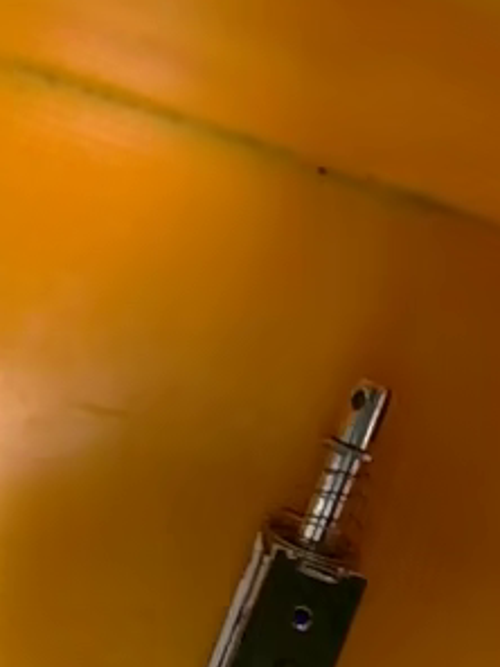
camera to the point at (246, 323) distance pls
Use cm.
13 centimeters
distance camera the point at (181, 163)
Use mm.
126 millimeters
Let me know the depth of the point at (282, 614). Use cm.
12 centimeters
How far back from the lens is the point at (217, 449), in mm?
129 millimeters
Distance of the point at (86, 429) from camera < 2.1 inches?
no
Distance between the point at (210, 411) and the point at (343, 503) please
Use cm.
2 centimeters
